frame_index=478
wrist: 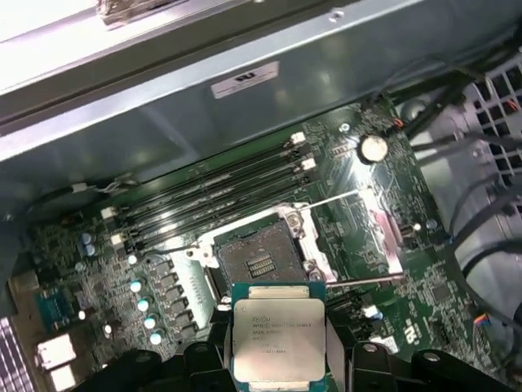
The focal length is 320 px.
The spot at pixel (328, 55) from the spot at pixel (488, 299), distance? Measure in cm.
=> About 24.5 cm.
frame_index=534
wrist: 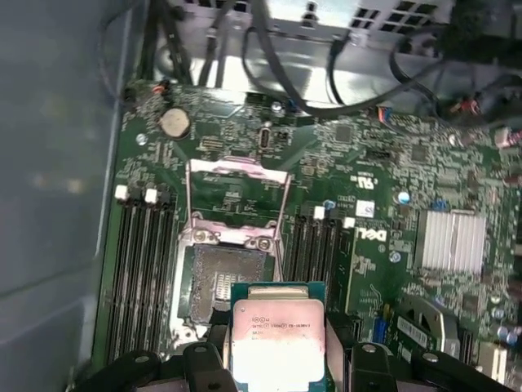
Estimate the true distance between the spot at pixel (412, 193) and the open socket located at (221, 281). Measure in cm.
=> About 15.7 cm.
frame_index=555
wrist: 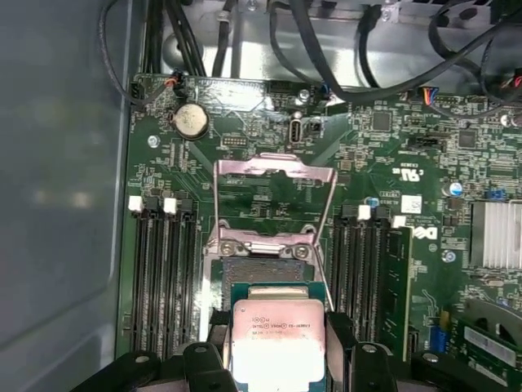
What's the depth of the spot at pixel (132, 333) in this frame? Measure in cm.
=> About 20.5 cm.
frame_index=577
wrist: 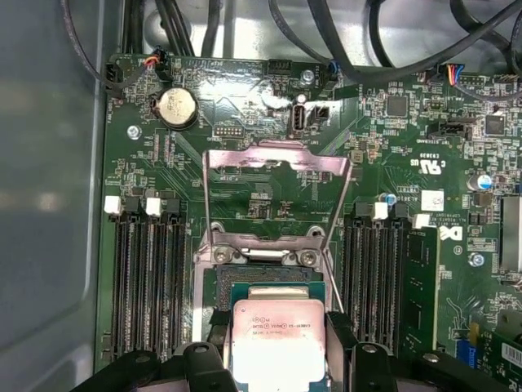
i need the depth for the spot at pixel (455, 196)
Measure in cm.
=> About 18.6 cm.
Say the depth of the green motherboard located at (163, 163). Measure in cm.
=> About 18.1 cm.
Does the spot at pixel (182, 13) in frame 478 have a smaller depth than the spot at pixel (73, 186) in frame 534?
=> No.
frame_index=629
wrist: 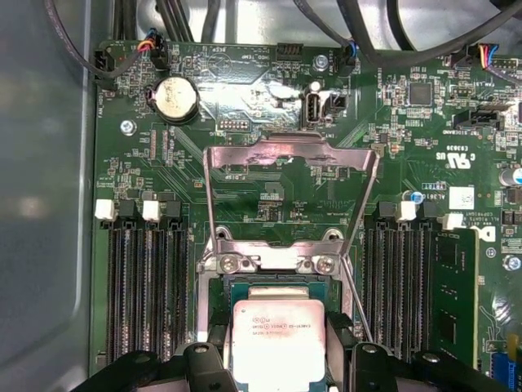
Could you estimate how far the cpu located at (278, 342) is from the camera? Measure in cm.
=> About 15.1 cm.
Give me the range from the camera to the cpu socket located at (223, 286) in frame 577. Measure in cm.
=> About 17.6 cm.
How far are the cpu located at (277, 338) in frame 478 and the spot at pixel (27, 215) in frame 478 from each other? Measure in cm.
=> About 17.4 cm.
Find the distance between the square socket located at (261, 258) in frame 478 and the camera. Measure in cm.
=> About 24.6 cm.
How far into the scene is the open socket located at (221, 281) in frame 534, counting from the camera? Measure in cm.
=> About 23.3 cm.
